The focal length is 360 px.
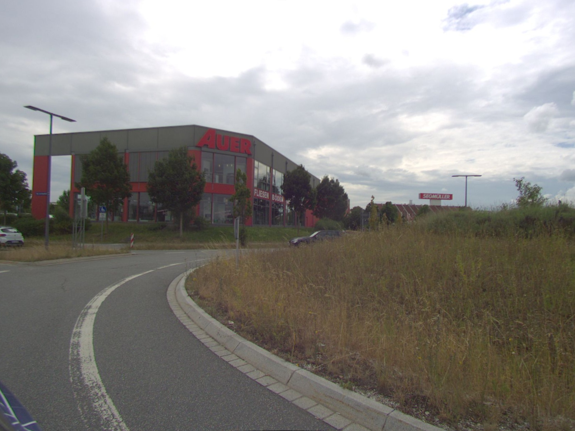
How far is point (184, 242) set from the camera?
31606 mm

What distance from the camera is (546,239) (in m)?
7.12

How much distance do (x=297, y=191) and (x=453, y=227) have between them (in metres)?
29.0

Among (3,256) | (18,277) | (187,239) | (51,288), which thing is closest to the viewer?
(51,288)

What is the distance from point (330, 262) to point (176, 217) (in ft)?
97.4

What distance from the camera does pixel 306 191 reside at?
39.4 meters

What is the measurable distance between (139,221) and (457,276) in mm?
40201

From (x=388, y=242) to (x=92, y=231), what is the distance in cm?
3470

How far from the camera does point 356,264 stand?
7584 millimetres

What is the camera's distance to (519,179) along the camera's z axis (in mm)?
11862

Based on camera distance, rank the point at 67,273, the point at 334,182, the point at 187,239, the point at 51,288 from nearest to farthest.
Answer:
the point at 51,288
the point at 67,273
the point at 187,239
the point at 334,182

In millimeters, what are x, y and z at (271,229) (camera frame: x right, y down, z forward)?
(-1973, 1608, 43094)

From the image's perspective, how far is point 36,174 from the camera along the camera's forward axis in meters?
45.5

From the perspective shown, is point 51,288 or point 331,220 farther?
point 331,220

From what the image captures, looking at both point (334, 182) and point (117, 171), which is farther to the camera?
point (334, 182)

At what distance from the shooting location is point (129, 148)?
136 ft

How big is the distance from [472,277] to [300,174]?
114ft

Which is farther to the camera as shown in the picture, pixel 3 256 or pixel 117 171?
pixel 117 171

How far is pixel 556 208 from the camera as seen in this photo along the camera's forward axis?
27.0ft

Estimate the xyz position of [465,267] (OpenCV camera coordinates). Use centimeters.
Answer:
(317, 90, 640)

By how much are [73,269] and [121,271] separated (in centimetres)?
197

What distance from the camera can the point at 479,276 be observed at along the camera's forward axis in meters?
5.80

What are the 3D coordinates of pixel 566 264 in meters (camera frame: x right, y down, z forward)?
(3.89, 0.67, 5.05)
